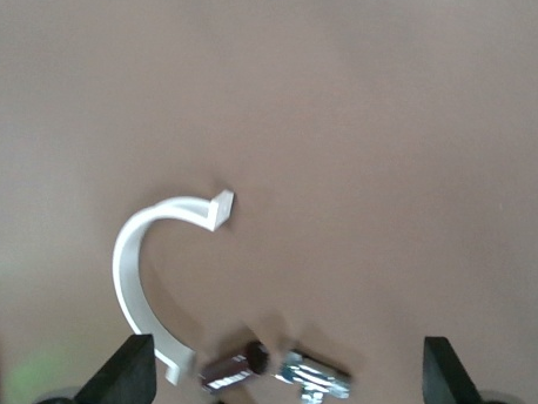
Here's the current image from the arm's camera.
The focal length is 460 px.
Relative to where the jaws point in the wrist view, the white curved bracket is 1.0 in up.
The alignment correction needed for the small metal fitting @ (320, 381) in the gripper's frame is 0.5 in right and 4.5 in down.
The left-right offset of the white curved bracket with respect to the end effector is 3.0 in left.
